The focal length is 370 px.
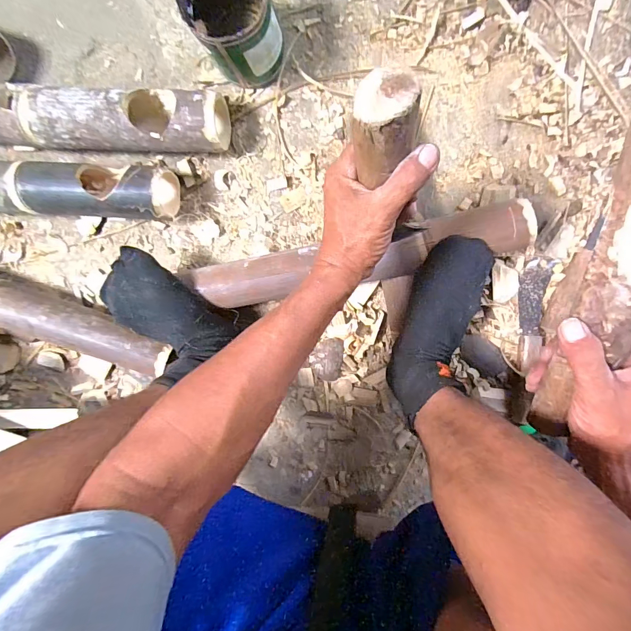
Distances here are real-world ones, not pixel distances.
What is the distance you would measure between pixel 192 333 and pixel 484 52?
52.3cm

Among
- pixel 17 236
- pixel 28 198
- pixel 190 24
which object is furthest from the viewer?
pixel 17 236

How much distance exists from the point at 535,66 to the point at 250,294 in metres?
0.482

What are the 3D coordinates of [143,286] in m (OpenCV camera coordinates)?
(-0.207, -0.036, 0.475)

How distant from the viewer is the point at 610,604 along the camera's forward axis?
14.8 cm

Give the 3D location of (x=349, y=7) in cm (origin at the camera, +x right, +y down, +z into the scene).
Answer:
(4.8, -40.8, 48.4)

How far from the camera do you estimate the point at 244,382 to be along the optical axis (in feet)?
0.936

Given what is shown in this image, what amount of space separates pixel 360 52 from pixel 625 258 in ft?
1.418

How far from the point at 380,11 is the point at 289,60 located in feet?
0.447

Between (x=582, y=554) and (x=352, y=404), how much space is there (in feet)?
1.335

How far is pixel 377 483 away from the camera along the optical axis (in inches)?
23.04

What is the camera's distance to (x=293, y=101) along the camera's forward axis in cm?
50.9

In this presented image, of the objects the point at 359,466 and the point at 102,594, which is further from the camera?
the point at 359,466

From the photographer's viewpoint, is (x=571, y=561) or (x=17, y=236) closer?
(x=571, y=561)

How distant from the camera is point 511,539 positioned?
198 millimetres

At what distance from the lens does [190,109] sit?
461 millimetres

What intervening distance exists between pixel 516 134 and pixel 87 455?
2.013 ft

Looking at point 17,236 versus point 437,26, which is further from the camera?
point 17,236

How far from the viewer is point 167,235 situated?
56.3 centimetres

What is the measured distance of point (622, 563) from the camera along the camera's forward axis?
0.515ft

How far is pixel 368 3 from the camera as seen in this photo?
481mm

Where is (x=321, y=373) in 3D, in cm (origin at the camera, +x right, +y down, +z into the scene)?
(1.3, 8.8, 56.3)

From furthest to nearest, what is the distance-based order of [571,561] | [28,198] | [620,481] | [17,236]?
1. [17,236]
2. [28,198]
3. [620,481]
4. [571,561]
